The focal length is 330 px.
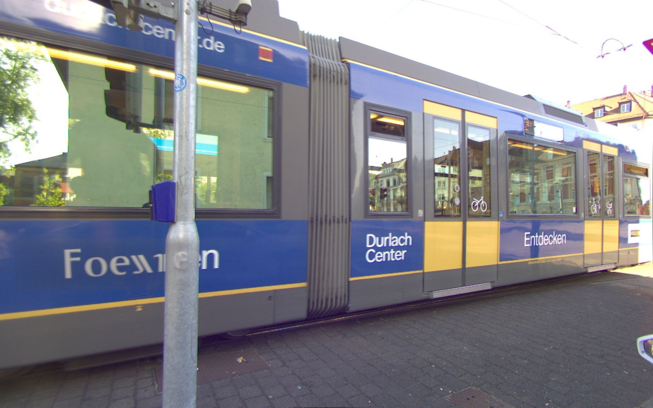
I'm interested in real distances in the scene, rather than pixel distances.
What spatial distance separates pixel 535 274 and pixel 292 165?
4.64m

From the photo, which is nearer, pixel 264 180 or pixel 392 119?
pixel 264 180

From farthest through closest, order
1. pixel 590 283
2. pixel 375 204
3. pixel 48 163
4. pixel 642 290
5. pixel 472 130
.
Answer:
pixel 590 283 → pixel 642 290 → pixel 472 130 → pixel 375 204 → pixel 48 163

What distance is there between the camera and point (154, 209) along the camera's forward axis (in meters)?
1.62

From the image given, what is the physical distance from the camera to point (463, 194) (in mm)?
4763

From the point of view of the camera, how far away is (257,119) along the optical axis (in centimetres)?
311

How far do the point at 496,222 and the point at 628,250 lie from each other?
5.01m

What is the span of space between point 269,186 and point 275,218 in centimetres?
30

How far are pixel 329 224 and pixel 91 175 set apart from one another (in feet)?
6.80

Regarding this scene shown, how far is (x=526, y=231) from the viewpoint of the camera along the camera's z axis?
540 centimetres

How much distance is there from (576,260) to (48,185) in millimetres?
7812

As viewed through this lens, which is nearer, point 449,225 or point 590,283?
point 449,225

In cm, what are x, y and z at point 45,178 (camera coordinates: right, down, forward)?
(-222, -21, 263)

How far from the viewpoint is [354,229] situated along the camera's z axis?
364 cm

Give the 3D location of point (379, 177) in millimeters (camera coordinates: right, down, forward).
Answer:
(572, -310, 3807)

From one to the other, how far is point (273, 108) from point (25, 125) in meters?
1.99

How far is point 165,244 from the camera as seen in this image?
2644 millimetres

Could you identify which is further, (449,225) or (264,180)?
(449,225)

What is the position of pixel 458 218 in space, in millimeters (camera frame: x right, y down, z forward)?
(1788, 162, 4602)

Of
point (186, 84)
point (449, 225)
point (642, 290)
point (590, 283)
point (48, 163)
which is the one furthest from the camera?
point (590, 283)

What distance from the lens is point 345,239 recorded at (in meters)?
3.57

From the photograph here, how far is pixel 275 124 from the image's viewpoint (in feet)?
10.8

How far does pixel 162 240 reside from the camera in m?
2.65
